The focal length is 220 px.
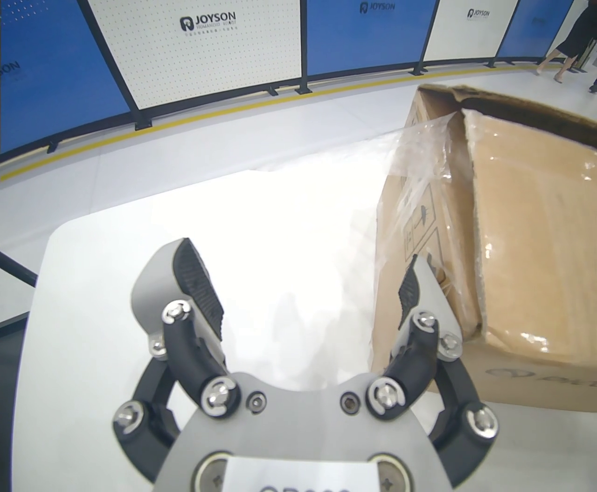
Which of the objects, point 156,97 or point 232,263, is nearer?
point 232,263

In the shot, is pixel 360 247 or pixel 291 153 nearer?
pixel 360 247

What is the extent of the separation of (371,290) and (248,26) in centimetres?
226.9

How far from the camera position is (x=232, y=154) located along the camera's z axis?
155.4 centimetres

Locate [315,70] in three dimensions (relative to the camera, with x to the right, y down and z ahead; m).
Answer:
(0.105, -1.687, 2.080)

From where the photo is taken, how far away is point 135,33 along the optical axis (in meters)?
1.36

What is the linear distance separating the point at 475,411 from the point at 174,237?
0.35 meters

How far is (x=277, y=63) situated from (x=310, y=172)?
213.1cm

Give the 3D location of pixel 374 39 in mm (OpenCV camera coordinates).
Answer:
(683, -2020, 2063)

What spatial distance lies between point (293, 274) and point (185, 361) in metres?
0.21

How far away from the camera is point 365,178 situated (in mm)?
376

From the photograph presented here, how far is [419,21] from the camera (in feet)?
6.75

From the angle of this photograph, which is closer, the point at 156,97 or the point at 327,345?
the point at 327,345

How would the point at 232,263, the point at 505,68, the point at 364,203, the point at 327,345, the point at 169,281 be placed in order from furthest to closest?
the point at 505,68 > the point at 364,203 > the point at 232,263 > the point at 327,345 > the point at 169,281

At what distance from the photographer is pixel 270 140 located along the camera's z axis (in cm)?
164.5

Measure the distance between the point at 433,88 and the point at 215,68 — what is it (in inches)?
86.76

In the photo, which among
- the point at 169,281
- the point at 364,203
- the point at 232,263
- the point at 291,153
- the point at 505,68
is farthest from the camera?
the point at 505,68

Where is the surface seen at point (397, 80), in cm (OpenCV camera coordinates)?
(99.8, -177.0, 230.2)

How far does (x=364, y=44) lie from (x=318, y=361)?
284.4cm

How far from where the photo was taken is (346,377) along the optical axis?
21.2cm

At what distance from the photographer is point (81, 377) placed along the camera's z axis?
0.691 feet

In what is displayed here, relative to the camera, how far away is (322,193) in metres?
0.36

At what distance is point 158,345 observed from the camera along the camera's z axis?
76 millimetres
